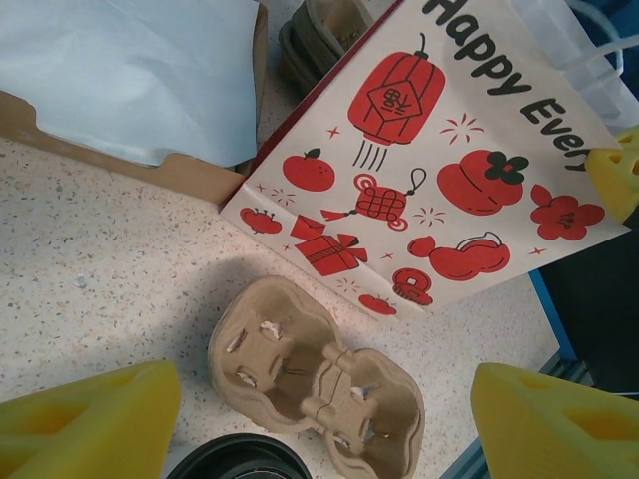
Q: what's the real distance point (514, 134) to point (622, 157)
A: about 5.3cm
Q: what's the real distance point (389, 48) to point (537, 429)
A: about 18.7cm
Q: what's the real distance point (577, 360) to point (403, 231)
A: about 58.9cm
Q: Point (577, 360) or point (403, 231): which one is farther away from the camera?
A: point (577, 360)
